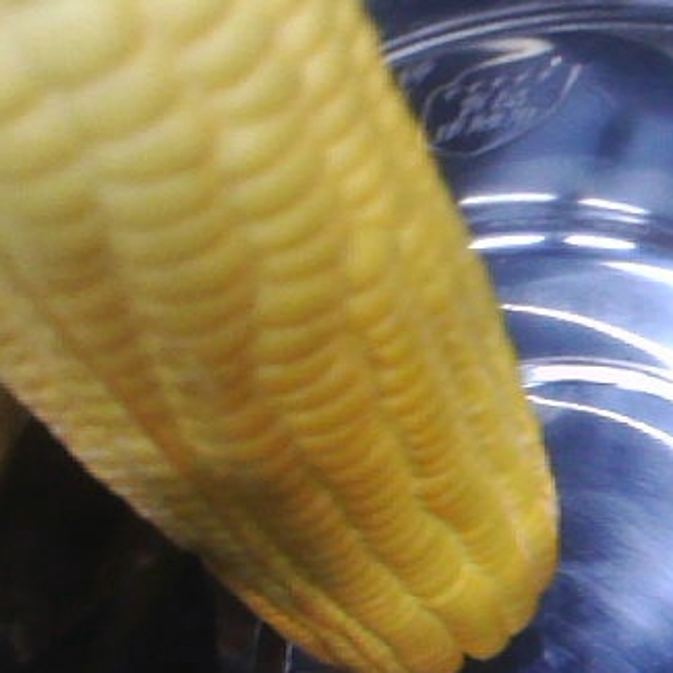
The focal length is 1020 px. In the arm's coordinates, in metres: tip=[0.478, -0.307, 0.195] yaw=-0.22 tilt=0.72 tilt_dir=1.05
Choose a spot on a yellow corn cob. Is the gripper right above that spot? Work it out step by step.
Yellow corn cob: at (141, 160)
Going straight down, the gripper lands at: (471, 612)
Gap right in the picture: about -0.039 m
Gap up in the picture: about 0.027 m
Picture right, in the arm's axes = (cos(yaw), sin(yaw)) = (cos(-0.22), sin(-0.22)) = (0.976, -0.218)
Picture up, in the arm's axes = (-sin(yaw), cos(yaw)) = (0.218, 0.976)
Move = gap right * picture right + gap up * picture up = -0.039 * (0.976, -0.218) + 0.027 * (0.218, 0.976) = (-0.032, 0.035) m
Goal = tip + move = (0.478, -0.307) + (-0.032, 0.035) = (0.446, -0.272) m
Length of the move = sqrt((-0.032)^2 + 0.035^2) = 0.047 m
Lined up (within 0.02 m)? 0.047 >= 0.02, so no
